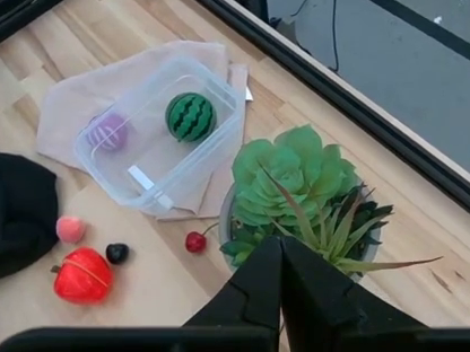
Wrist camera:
<question>Given the fingertips' 680 millimeters straight-line range, does the little watermelon lie in range?</question>
<answer>yep</answer>
<question>If the robot picked up the little watermelon, which horizontal direction would it need to carry it to reach the small matte pink ball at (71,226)?</question>
<answer>left</answer>
<question>Moving forward 600 millimeters, would the gripper's fingertips go farther than the small matte pink ball?</question>
<answer>yep</answer>
